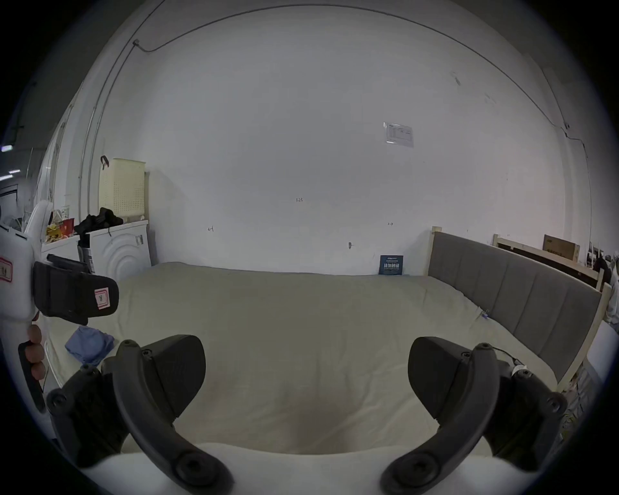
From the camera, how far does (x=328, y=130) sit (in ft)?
3.369

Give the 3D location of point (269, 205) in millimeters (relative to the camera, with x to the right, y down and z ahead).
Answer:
(-262, -272, 1143)

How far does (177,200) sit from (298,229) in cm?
98.3

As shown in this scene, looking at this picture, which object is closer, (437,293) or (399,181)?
(437,293)

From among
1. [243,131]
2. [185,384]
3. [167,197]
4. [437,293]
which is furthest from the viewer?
[167,197]

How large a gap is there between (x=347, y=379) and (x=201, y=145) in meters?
1.562

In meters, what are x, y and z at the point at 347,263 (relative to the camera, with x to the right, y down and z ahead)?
(0.248, 0.105, 1.200)

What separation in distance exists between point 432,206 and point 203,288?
1525mm

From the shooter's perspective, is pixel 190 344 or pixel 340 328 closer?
pixel 190 344

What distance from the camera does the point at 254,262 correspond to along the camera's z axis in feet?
4.001

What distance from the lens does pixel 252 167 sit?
3.593ft

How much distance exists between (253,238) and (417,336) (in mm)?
1070

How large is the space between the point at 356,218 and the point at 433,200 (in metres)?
0.600

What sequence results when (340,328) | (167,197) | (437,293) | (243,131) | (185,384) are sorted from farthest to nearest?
(167,197), (243,131), (437,293), (340,328), (185,384)

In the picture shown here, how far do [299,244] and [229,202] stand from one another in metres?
0.558

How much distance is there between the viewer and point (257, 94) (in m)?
0.975

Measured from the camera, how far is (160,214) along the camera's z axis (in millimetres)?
1175

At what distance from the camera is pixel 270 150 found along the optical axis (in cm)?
106.9

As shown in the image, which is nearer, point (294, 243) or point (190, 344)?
point (190, 344)

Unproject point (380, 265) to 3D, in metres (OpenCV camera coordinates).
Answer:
(0.488, 0.117, 1.194)

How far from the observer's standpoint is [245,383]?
0.350m

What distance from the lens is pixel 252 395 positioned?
0.318m

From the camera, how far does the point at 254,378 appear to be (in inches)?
14.47
